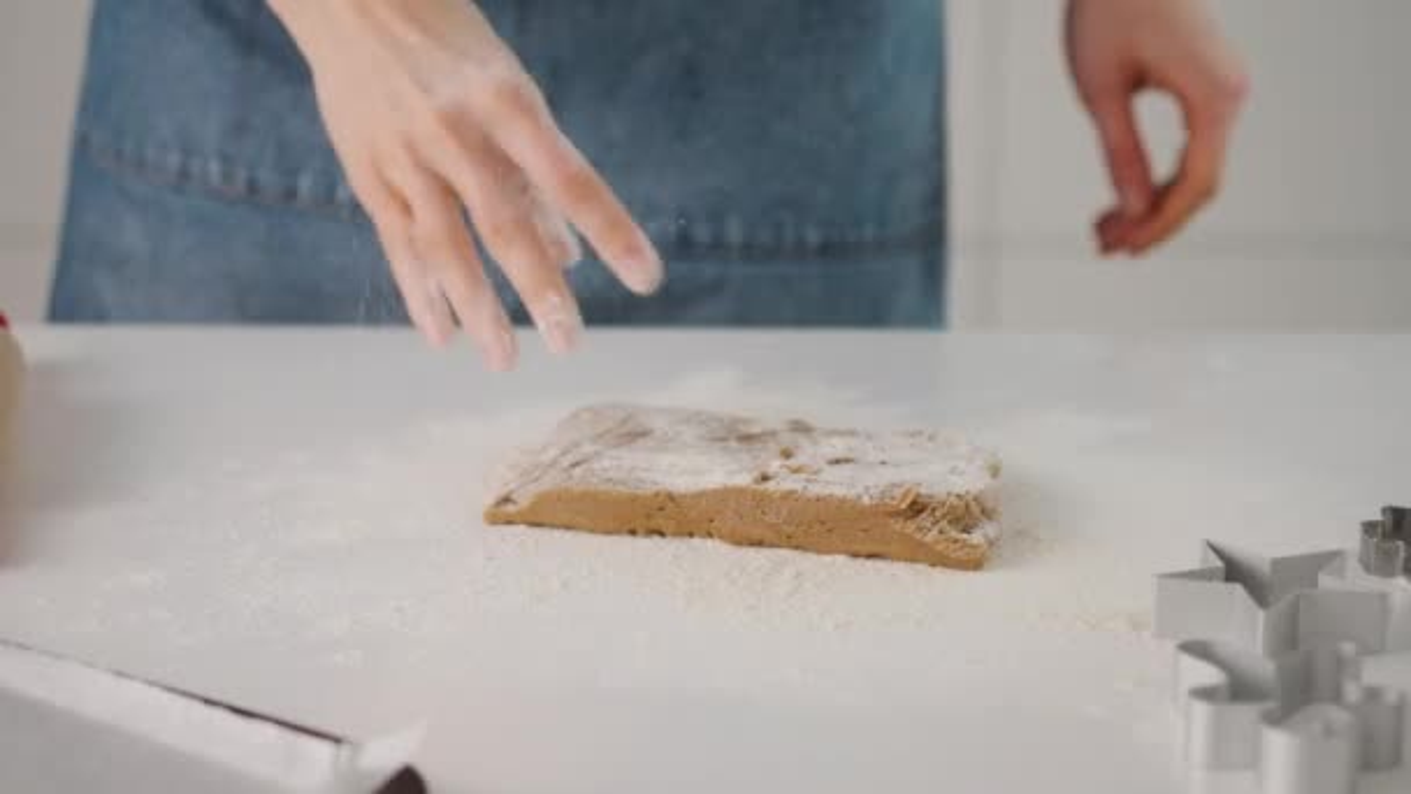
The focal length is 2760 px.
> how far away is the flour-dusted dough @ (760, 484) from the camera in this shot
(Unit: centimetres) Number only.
98.8
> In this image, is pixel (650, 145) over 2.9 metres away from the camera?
no
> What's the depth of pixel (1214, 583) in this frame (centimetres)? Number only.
89.3
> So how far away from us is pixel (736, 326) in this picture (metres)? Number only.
1.321
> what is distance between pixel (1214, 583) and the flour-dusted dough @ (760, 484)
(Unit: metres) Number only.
0.176
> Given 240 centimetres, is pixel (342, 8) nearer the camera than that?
yes
